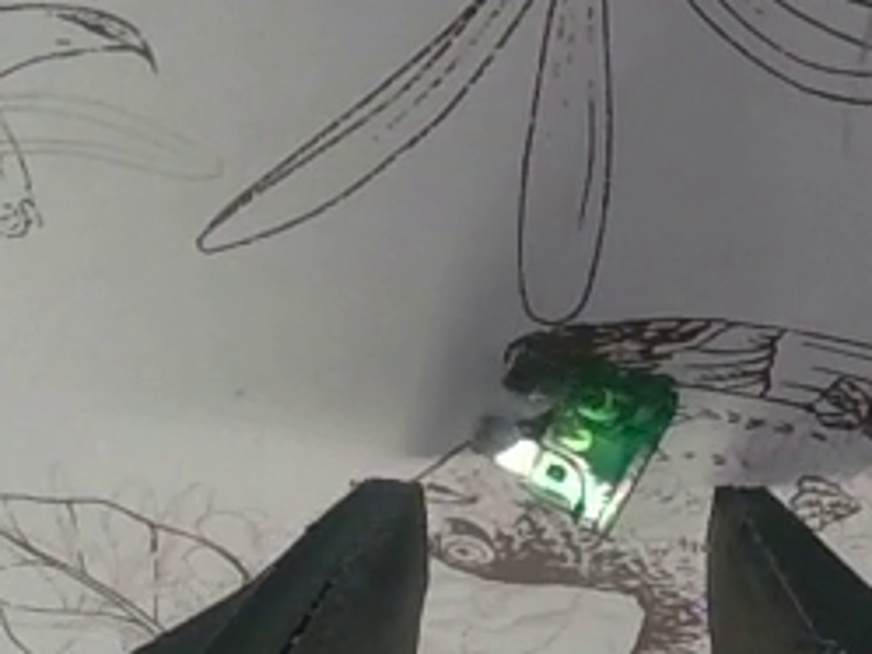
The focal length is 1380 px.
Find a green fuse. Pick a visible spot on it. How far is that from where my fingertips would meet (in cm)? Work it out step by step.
Where the fingertips would meet: at (532, 517), depth ≈ 14.9 cm
Green fuse: at (586, 431), depth ≈ 15.5 cm
Forward = object depth - fingertip depth = 15.5 - 14.9 = 0.6 cm
Right of the fingertips ≈ 0.6 cm
Down from the fingertips ≈ -0.9 cm
Total distance = √(forward² + right² + down²) = √(0.6² + 0.6² + (-0.9)²) = 1.2 cm
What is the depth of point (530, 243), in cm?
14.7
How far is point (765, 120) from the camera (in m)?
0.14
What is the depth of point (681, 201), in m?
0.14
